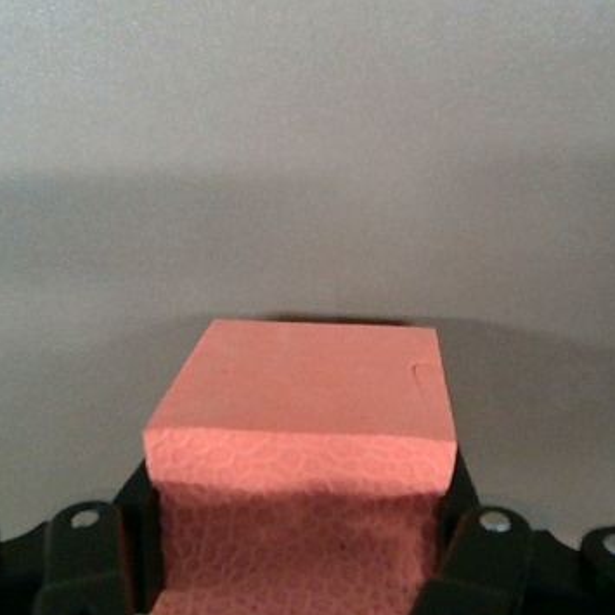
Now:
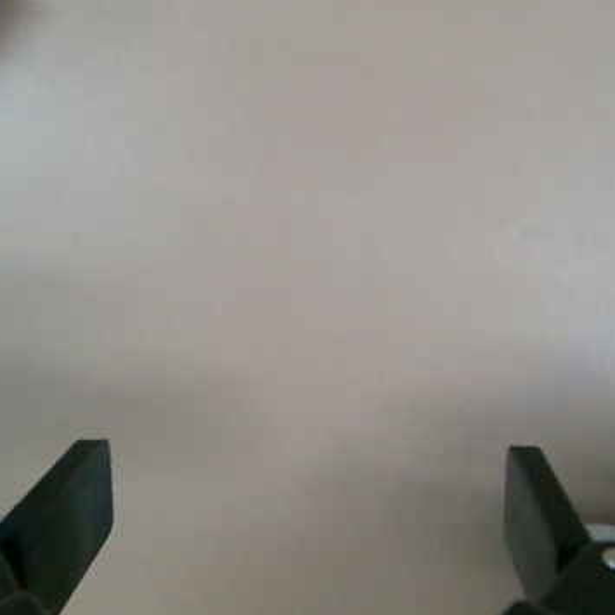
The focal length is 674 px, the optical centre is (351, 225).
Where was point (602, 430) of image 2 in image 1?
out of view
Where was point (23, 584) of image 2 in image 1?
on the gripper
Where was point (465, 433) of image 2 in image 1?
out of view
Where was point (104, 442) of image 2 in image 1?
on the gripper
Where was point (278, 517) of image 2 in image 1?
[35, 33]
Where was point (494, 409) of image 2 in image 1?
out of view
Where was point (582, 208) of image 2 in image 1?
out of view
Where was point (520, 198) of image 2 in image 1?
out of view
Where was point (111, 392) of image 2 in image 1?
out of view
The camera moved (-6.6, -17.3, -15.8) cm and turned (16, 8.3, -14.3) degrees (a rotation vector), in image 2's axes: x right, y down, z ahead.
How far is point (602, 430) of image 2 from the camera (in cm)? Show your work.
In image 1: out of view, so can't triangulate
Depth by eye ≈ 35.0 cm
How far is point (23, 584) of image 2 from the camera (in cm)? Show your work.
In image 1: it moves with the camera, so can't triangulate
Depth by eye ≈ 11.4 cm
